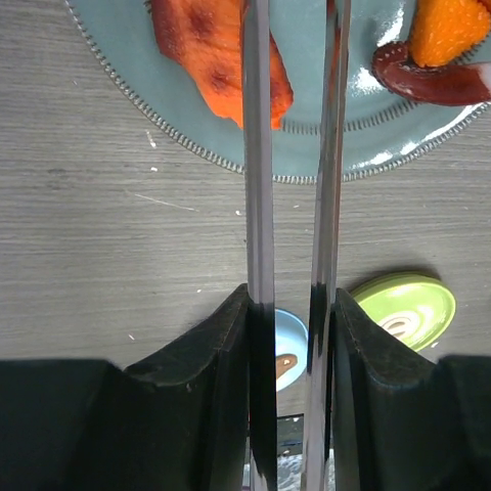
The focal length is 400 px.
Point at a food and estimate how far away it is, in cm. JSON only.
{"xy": [448, 26], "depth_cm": 17.4}
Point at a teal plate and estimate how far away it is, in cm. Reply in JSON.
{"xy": [391, 130], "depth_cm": 21.2}
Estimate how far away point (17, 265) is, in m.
0.238
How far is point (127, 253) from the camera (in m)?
0.250
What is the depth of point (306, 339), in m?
0.331
